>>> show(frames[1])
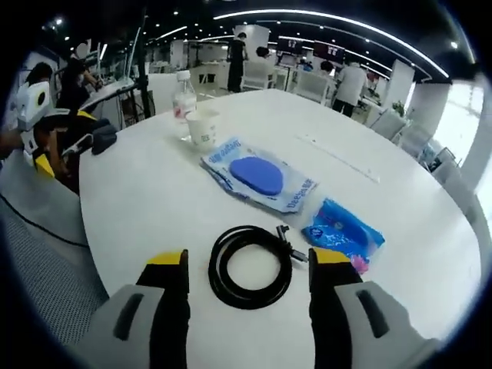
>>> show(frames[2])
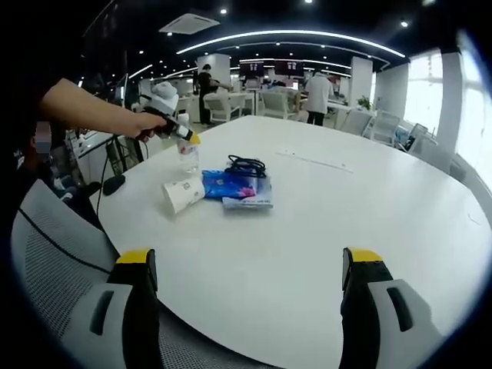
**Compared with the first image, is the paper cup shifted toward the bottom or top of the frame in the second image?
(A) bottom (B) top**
A

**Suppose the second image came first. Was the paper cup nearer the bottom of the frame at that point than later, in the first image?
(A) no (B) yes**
B

